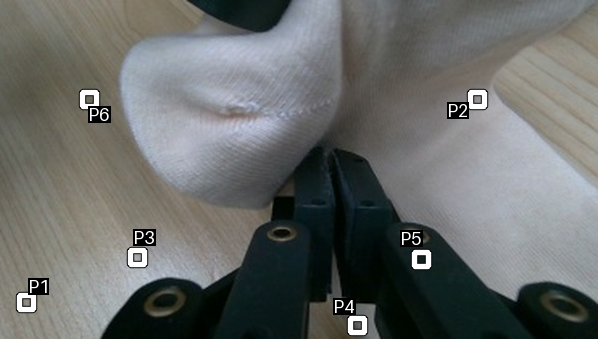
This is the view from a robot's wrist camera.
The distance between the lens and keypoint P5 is 6 centimeters.
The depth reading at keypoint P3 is 11 centimeters.
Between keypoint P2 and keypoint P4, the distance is 7 centimeters.
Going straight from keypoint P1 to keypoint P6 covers 8 centimeters.
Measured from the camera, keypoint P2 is 10 centimeters away.
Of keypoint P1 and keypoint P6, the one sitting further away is keypoint P6.
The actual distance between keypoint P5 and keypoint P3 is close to 9 centimeters.
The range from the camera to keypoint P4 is 10 centimeters.
